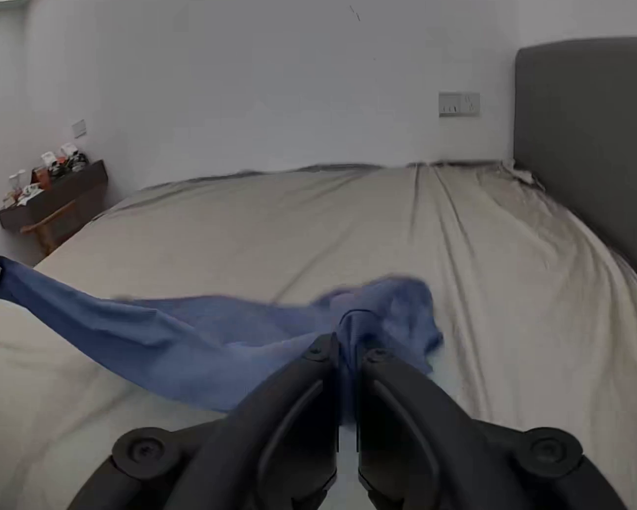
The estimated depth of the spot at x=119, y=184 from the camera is 147 cm.
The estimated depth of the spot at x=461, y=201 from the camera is 74 cm.
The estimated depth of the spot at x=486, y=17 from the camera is 68 cm.
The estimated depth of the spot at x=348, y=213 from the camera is 78 cm.
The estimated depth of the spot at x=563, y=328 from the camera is 32 cm.
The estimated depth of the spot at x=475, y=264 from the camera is 50 cm.
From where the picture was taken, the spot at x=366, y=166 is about 115 cm away.
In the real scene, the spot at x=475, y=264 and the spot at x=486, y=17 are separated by 102 cm, point to point.
